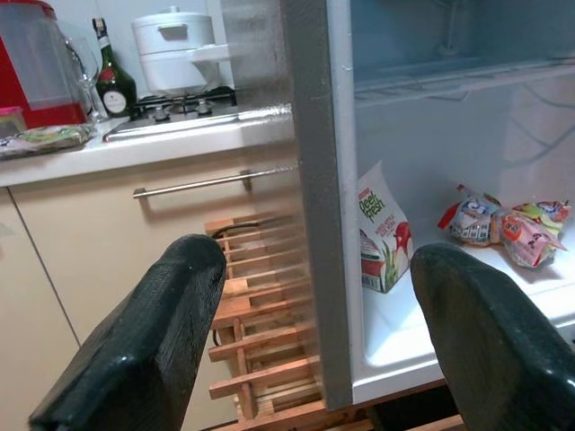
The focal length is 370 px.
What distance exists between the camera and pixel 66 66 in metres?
0.879

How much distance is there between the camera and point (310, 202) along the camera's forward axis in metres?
0.215

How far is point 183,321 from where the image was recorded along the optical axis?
70 mm

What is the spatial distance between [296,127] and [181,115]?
55.3 centimetres

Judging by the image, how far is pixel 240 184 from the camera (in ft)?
2.126

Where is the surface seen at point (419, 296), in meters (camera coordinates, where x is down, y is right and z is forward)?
(0.023, 0.036, 0.102)

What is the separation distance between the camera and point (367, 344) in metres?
0.305

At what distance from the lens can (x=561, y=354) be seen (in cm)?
5.7

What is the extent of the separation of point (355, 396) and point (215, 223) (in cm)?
43.8

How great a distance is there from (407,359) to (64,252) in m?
0.600

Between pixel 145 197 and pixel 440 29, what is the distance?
0.530 m

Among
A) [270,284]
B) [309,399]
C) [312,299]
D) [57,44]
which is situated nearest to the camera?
[312,299]

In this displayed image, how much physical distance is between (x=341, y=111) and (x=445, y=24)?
17.86 inches

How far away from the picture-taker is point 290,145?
8.33 inches

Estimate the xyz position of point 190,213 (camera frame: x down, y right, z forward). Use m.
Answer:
(-0.003, -0.178, 0.651)

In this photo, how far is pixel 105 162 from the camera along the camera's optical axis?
22.86 inches

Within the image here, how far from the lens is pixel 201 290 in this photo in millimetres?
83

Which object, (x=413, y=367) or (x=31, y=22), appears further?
(x=31, y=22)

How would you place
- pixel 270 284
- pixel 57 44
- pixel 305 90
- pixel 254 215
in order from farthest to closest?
pixel 57 44 → pixel 254 215 → pixel 270 284 → pixel 305 90

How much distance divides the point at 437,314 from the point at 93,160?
608 mm

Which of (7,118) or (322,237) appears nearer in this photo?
(322,237)

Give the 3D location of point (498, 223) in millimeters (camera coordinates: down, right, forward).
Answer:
(9, 217, 378)
